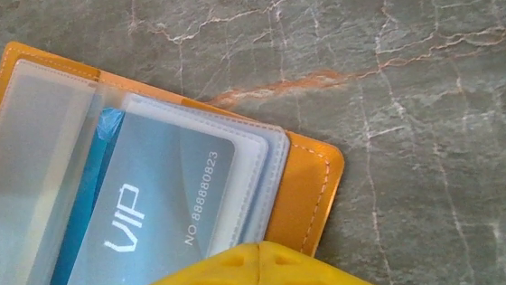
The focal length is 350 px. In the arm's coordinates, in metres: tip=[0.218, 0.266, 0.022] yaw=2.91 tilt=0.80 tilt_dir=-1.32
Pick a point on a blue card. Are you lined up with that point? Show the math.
Blue card: pixel (85, 217)
Going straight down, the gripper lands at: (274, 257)
Gap right in the picture ≈ -0.062 m
Gap up in the picture ≈ 0.010 m
Picture right, in the arm's axes = (cos(yaw), sin(yaw)) = (cos(2.91), sin(2.91)) = (-0.973, 0.230)
Picture up, in the arm's axes = (-sin(yaw), cos(yaw)) = (-0.230, -0.973)
Move = gap right · picture right + gap up · picture up = -0.062 · (-0.973, 0.230) + 0.010 · (-0.230, -0.973) = (0.058, -0.024) m
Goal = tip + move = (0.218, 0.266) + (0.058, -0.024) = (0.276, 0.242) m
Distance to move = √(0.058² + (-0.024)²) = 0.063 m
Lined up (within 0.02 m)? 0.063 ≥ 0.02, so no
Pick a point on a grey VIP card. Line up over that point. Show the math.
Grey VIP card: pixel (149, 212)
Going straight down, the gripper lands at: (274, 257)
Gap right in the picture ≈ -0.036 m
Gap up in the picture ≈ 0.012 m
Picture right, in the arm's axes = (cos(yaw), sin(yaw)) = (cos(2.91), sin(2.91)) = (-0.973, 0.230)
Picture up, in the arm's axes = (-sin(yaw), cos(yaw)) = (-0.230, -0.973)
Move = gap right · picture right + gap up · picture up = -0.036 · (-0.973, 0.230) + 0.012 · (-0.230, -0.973) = (0.032, -0.020) m
Goal = tip + move = (0.218, 0.266) + (0.032, -0.020) = (0.250, 0.246) m
Distance to move = √(0.032² + (-0.020)²) = 0.038 m
Already lined up (within 0.02 m)? 0.038 ≥ 0.02, so no
